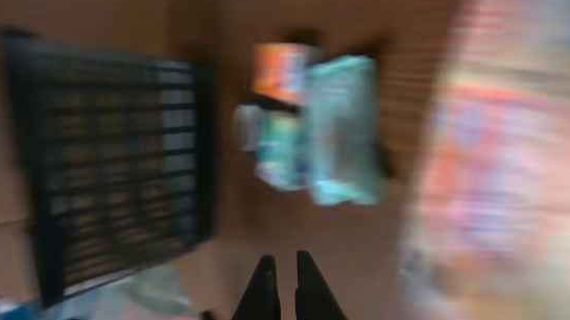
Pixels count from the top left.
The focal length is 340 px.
The camera sees the blurred bag at 520,177 at a depth of 187 mm.
The camera sees pixel 446,83 at a depth of 217 mm.
Compared with pixel 569,253, pixel 303,38 is farther from the lens by 166 mm.
As the crow flies, the blurred bag at 520,177 to pixel 87,303 is 1150 mm.
From the look of it, pixel 519,216 is 189 mm from the camera.
